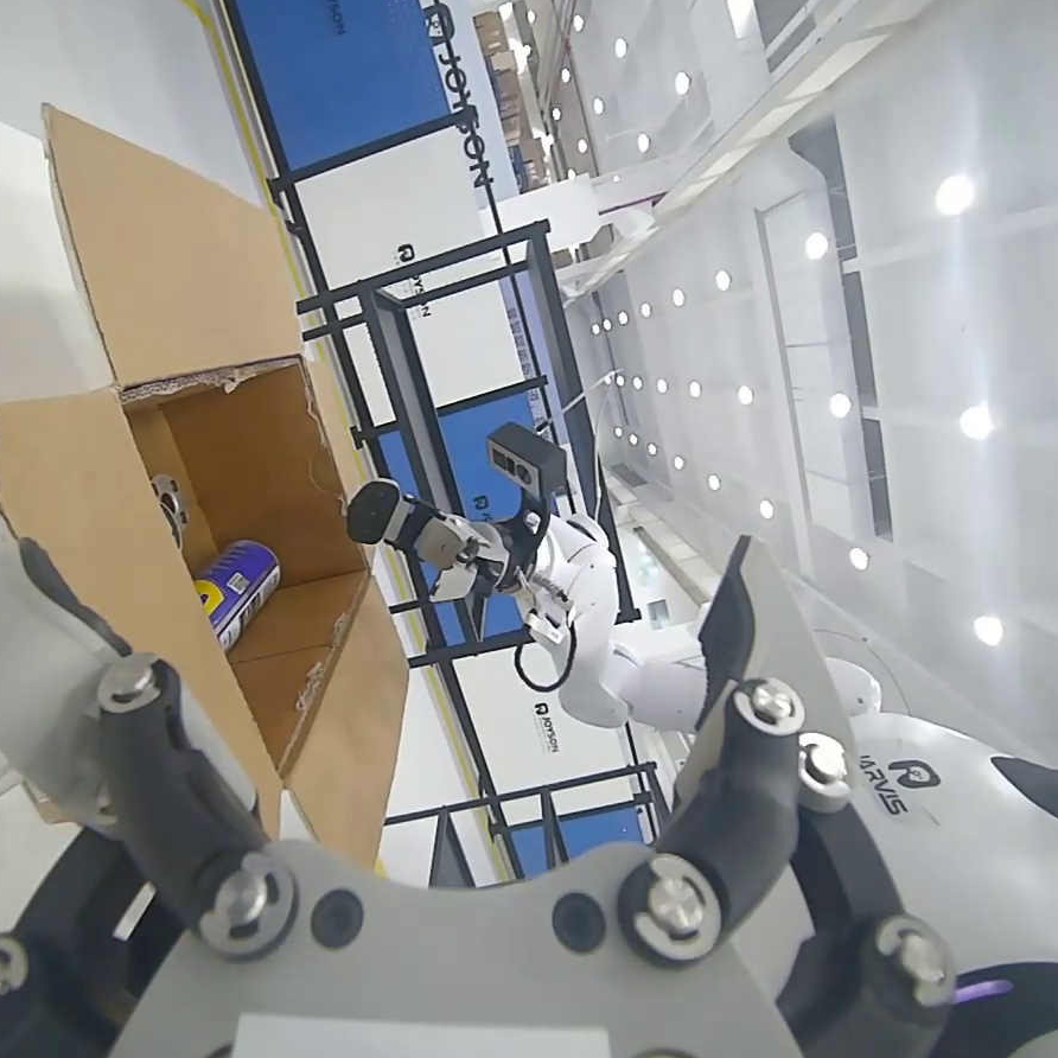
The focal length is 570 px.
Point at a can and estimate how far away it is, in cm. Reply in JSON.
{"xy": [238, 587], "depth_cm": 51.0}
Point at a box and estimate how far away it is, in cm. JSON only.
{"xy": [90, 477], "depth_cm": 22.5}
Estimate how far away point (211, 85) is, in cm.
255.8
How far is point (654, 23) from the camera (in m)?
4.350
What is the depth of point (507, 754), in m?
3.710
